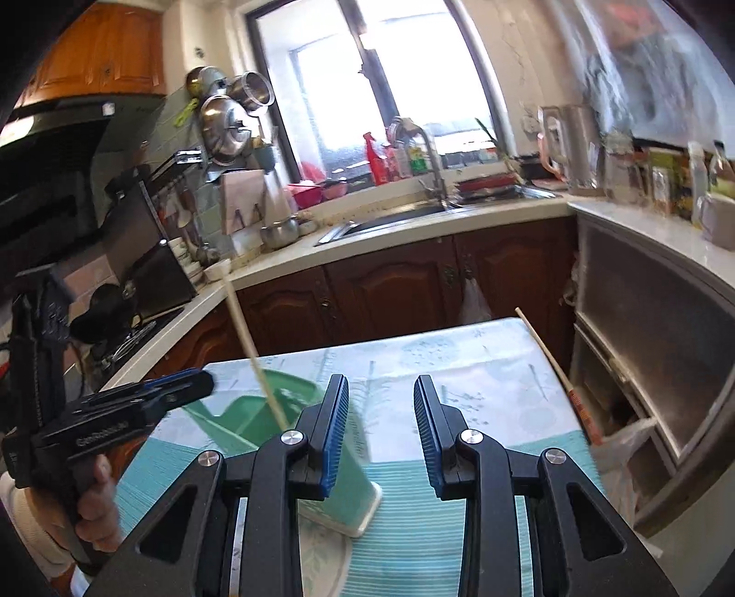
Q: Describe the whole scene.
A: This is a home kitchen with wooden cabinets, a light countertop running around the room and a sink beneath a bright window. Pots and utensils hang on the wall to the left, and a table with a patterned cover stands in the foreground. A hand holds a black gripper at the left, and another gripper's jaws reach in from the bottom.
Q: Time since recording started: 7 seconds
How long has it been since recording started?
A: It has been 7 seconds since recording started.
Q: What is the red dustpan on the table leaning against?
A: The dustpan-like container on the table is green, not red.
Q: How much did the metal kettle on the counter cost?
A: The photo can't tell me what the kettle cost.
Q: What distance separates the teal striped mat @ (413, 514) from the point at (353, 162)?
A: ~145.9 cm
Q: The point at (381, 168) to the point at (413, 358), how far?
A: ~104.9 cm
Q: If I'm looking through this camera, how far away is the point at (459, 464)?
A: ~7.0 cm
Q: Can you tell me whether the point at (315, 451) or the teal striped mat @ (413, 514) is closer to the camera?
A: the point at (315, 451)
